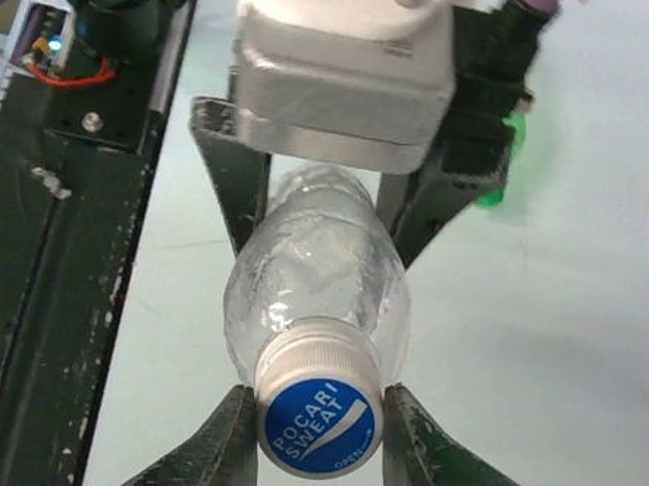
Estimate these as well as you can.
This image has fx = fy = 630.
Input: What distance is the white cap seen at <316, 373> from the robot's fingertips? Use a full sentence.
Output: Distance from the claw tips to the white cap seen at <316, 373> is estimated at 0.019 m.
